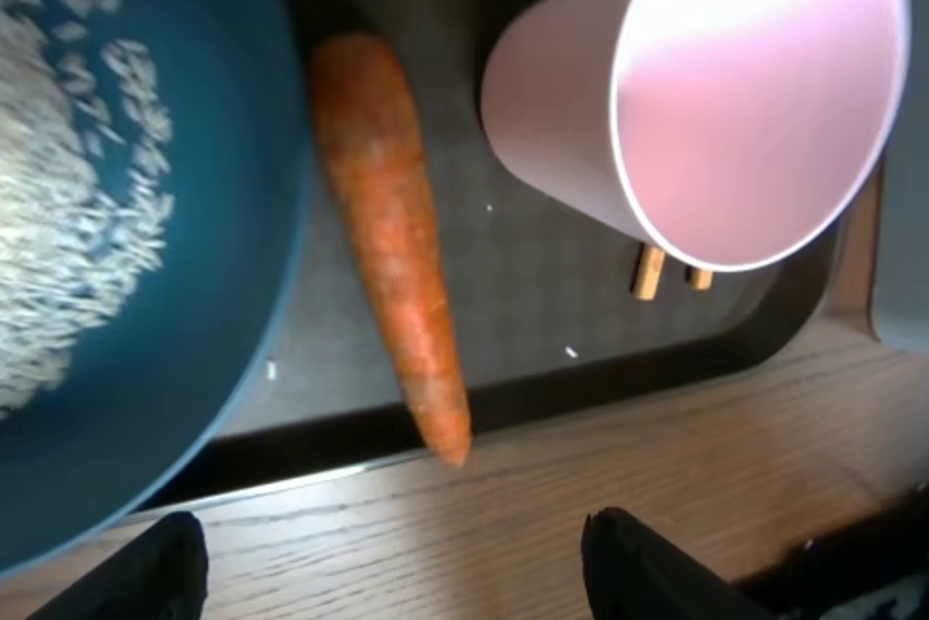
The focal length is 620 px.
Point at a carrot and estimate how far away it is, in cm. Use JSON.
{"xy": [367, 129], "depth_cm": 16.3}
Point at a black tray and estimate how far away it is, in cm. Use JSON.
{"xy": [547, 309], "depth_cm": 22.6}
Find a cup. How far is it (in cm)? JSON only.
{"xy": [691, 94], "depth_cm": 17.5}
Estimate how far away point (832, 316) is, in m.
0.279
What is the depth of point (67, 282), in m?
0.174
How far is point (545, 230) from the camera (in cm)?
21.6
